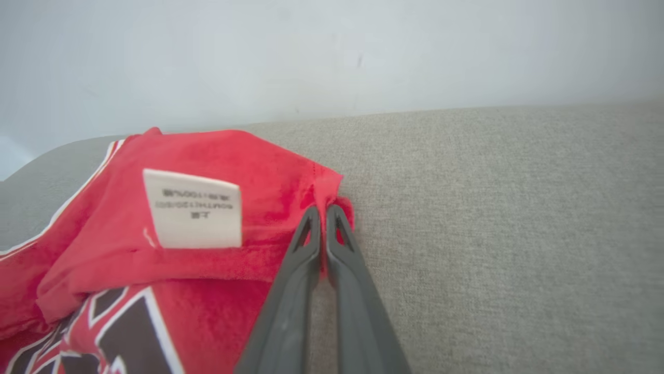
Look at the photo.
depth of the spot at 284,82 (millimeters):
406
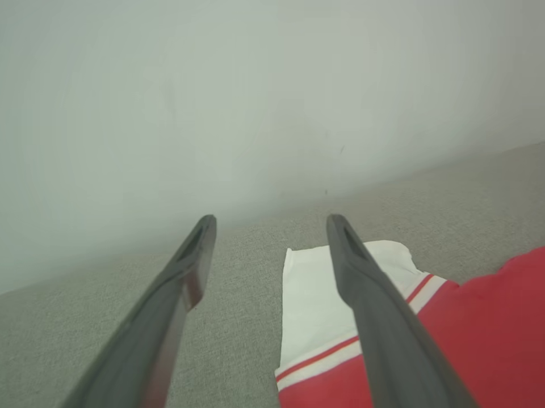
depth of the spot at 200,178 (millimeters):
436
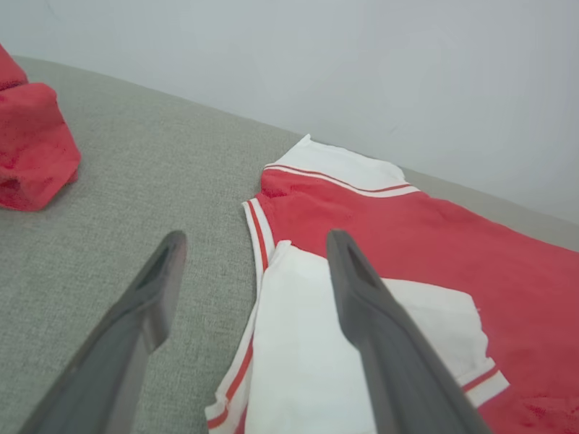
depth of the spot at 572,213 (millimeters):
766
